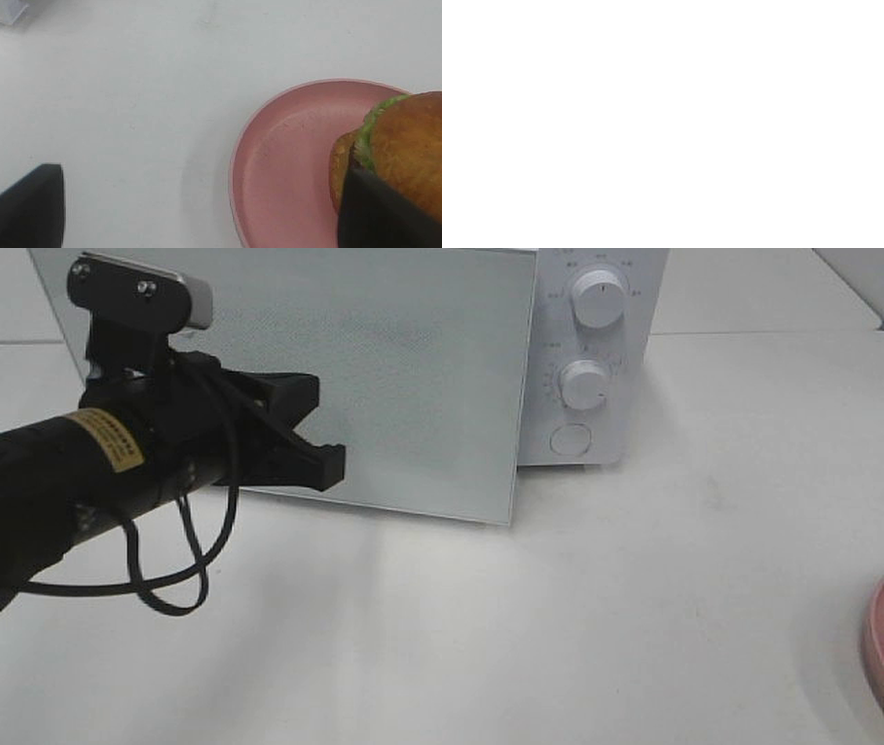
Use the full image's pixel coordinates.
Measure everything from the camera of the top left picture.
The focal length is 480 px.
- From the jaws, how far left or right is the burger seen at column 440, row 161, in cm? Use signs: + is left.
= -13.5
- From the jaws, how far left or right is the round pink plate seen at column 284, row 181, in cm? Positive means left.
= -6.5
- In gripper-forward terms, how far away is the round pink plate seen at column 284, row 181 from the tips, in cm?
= 21.7
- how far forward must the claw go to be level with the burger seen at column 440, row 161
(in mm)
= 138
